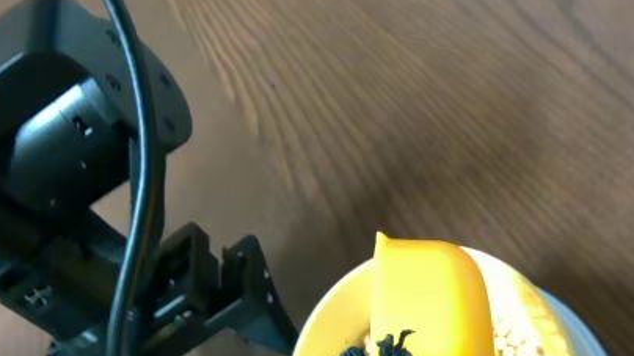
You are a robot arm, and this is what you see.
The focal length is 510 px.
Comparing how far point (x=206, y=36) and point (x=626, y=43) are from the camera, the nearer is point (x=626, y=43).
In camera coordinates, point (x=385, y=355) has a depth of 3.6 inches.
As for point (x=220, y=10) and point (x=531, y=10), the farther away is point (x=220, y=10).
In this image, the depth of point (x=104, y=261) is roughly 9.5 inches.
Point (x=52, y=248) lies at roughly 8.8 inches from the camera.
